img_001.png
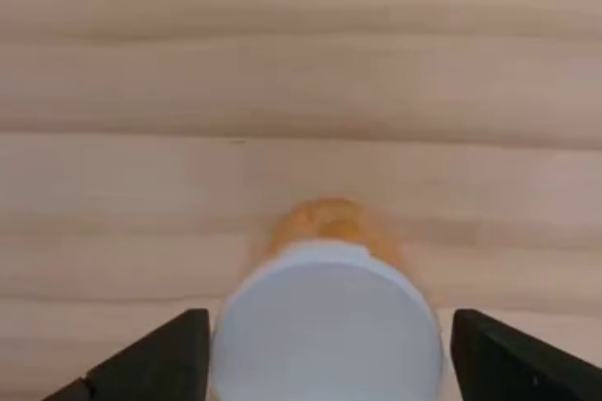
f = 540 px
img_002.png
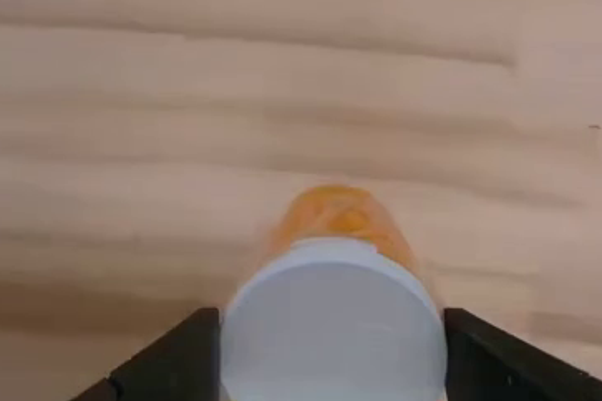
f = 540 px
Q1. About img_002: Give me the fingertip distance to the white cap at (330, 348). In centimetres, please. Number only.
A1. 0.4

